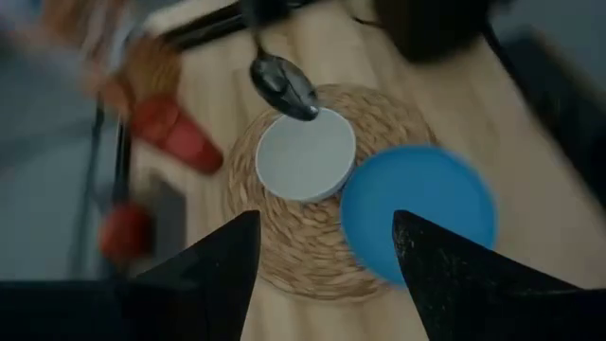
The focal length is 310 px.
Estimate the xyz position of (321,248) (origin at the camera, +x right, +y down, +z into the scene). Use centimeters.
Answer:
(2.5, 11.2, 45.8)

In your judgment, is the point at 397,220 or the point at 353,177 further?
the point at 353,177

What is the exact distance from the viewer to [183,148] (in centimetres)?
47.8

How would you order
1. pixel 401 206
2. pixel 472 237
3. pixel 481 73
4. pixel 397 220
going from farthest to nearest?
pixel 481 73
pixel 401 206
pixel 472 237
pixel 397 220

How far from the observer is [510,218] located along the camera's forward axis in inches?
16.45

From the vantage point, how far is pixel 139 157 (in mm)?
649

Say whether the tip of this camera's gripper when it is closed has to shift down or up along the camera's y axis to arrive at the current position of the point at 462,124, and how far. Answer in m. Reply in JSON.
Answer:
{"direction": "up", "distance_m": 0.097}

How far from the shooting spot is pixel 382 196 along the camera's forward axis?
455mm

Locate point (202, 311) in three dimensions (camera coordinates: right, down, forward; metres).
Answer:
(-0.019, 0.026, 0.058)

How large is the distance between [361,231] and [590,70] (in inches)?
16.85

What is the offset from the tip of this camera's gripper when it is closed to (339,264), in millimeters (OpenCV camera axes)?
(40, 112, 333)

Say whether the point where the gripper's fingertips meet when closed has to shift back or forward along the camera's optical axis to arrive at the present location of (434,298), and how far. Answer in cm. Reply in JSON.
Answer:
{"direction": "back", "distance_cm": 2.8}

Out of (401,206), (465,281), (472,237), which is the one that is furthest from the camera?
(401,206)

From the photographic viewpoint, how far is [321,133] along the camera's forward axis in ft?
1.569

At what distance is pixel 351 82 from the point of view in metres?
0.574

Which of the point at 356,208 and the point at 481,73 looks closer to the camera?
the point at 356,208

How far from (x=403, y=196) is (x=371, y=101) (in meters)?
0.184

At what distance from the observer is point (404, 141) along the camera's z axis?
0.495m

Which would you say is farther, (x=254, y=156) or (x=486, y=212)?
(x=254, y=156)

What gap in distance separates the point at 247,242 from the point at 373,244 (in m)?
0.368

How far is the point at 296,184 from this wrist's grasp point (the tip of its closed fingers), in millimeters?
356

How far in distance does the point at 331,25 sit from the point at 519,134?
0.413 meters

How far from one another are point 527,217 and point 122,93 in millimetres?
675

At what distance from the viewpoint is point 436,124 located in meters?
0.497

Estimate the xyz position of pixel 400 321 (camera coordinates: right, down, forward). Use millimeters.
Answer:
(126, 196, 404)

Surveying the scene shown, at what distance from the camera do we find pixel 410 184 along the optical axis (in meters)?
0.451

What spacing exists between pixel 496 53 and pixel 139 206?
0.675m
